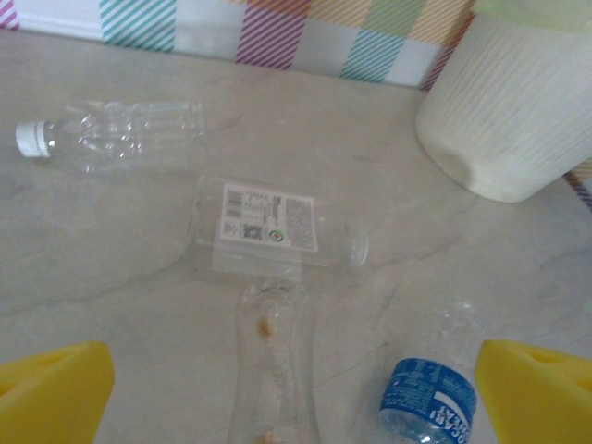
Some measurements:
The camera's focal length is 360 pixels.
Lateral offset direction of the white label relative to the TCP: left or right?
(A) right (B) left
B
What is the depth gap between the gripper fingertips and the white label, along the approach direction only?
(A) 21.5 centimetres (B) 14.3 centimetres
A
